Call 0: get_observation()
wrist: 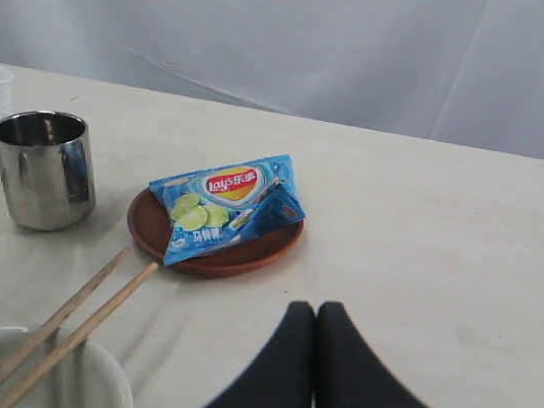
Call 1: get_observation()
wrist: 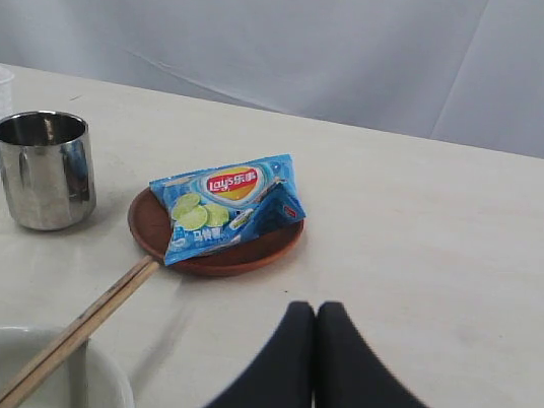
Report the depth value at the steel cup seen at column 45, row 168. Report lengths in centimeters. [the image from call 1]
38.1 cm from the camera.

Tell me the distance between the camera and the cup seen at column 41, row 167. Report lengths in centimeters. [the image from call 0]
The camera is 37.9 cm from the cup seen at column 41, row 167.

